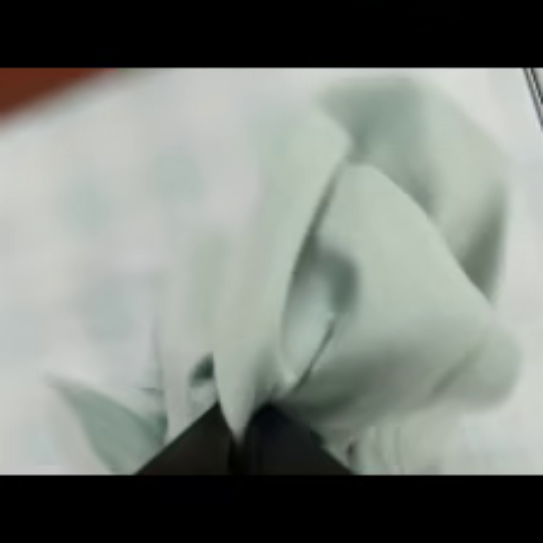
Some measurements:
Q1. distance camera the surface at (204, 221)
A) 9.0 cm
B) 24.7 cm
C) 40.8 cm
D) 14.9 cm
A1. C)

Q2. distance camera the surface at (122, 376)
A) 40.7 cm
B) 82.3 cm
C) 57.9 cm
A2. A)

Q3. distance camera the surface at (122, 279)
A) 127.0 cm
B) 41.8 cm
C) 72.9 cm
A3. B)

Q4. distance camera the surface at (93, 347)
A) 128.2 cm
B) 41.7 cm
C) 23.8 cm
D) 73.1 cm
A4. B)

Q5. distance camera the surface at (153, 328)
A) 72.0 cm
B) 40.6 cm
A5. B)

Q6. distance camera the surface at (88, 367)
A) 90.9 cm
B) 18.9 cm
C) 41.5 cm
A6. C)

